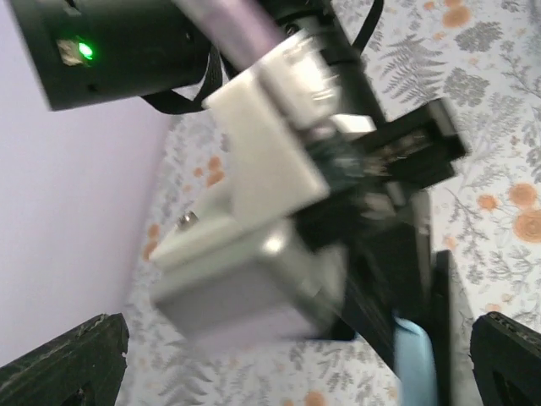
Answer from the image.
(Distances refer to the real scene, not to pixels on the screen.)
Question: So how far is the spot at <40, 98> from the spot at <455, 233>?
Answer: I get 646 mm.

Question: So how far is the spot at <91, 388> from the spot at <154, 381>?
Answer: I get 575 mm.

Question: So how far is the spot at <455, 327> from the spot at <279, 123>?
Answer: I get 120 mm.

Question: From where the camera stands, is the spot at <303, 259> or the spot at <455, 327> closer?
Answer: The spot at <303, 259>, by the look of it.

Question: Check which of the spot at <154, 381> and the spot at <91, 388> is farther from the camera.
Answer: The spot at <154, 381>, I'd say.

